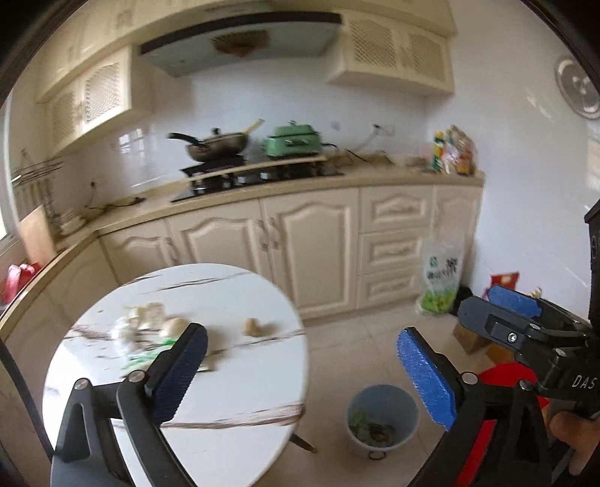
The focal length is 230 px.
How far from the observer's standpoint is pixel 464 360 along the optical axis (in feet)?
2.91

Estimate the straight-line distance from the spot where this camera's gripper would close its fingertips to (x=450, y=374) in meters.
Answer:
0.09

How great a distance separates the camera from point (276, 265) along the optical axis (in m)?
1.05

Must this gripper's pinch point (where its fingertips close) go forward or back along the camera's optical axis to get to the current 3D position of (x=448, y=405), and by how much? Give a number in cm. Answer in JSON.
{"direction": "back", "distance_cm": 7.5}

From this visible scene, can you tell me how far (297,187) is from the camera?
886 mm

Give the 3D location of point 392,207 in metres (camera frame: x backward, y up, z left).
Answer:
(-1.015, 0.260, -0.433)

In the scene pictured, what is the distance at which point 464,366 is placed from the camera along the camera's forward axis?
2.798 ft

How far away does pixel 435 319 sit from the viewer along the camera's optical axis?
46.10 inches

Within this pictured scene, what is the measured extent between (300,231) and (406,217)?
1.763ft

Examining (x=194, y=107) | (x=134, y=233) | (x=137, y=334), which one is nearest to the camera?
(x=137, y=334)

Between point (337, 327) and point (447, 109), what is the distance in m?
1.51

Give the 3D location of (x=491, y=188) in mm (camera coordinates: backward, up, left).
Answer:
(-892, 399, -1024)

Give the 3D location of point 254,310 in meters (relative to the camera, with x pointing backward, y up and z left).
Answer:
(-0.362, -0.076, 0.074)

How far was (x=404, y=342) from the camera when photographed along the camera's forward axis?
10.0 centimetres

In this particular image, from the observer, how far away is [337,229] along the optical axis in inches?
40.11

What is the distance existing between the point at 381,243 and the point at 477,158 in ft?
2.57

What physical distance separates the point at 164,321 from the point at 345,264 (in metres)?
0.91

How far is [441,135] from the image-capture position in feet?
3.34

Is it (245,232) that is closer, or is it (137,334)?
(137,334)

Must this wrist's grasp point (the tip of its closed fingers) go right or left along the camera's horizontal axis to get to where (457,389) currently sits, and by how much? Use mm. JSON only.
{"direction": "right", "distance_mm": 55}

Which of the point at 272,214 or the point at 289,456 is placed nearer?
the point at 289,456

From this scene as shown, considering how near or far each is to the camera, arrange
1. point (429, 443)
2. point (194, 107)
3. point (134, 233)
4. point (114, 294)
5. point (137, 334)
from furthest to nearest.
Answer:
1. point (194, 107)
2. point (134, 233)
3. point (429, 443)
4. point (114, 294)
5. point (137, 334)

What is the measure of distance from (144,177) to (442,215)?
1.80 meters

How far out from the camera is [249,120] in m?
1.16

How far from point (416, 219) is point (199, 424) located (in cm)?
119.6

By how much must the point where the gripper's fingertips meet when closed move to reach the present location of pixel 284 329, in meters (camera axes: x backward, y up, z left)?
(-0.190, -0.059, 0.023)

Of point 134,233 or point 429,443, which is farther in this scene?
point 134,233
